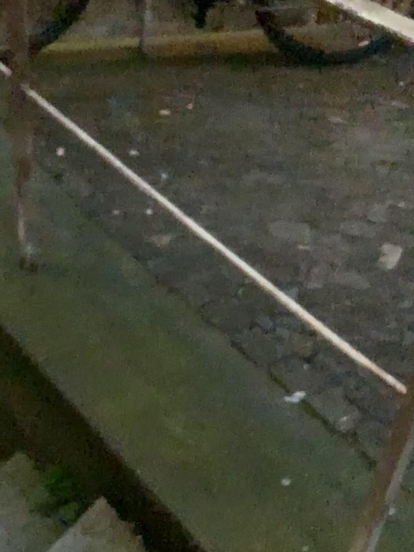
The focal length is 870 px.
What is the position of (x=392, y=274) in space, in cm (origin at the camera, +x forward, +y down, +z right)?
(220, 0, 46)

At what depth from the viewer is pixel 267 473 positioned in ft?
5.43

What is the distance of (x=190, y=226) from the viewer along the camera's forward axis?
1.48 meters

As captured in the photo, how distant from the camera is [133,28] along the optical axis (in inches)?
120

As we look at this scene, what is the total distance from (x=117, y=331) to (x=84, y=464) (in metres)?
0.30

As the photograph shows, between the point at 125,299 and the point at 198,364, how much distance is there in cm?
27

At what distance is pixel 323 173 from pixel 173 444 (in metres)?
1.15

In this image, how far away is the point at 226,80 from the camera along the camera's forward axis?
2992mm

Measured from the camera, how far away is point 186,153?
2579 millimetres

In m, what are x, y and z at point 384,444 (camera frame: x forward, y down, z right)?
(1.27, 0.25, 0.26)

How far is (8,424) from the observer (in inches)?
88.0

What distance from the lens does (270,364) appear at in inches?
74.7

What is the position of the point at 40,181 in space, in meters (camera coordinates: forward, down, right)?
(2.29, -0.25, -0.44)

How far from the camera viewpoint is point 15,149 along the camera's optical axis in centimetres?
244

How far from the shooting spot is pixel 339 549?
1509 millimetres
